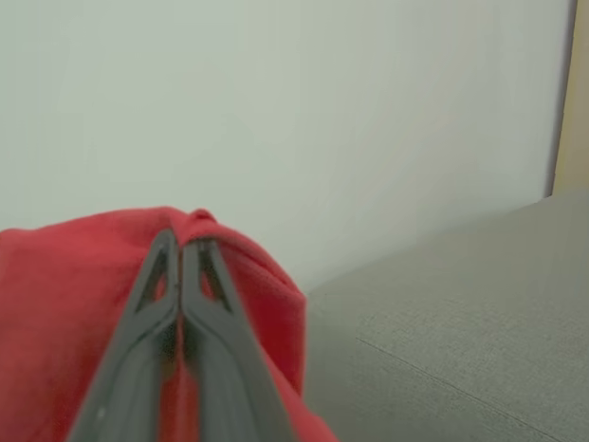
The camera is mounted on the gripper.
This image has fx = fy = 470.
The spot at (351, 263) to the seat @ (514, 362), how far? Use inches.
17.3
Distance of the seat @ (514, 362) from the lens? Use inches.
21.7
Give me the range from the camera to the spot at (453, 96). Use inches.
43.4
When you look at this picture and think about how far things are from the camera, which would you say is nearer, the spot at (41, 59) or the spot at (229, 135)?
spot at (41, 59)
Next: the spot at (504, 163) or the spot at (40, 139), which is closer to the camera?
spot at (40, 139)
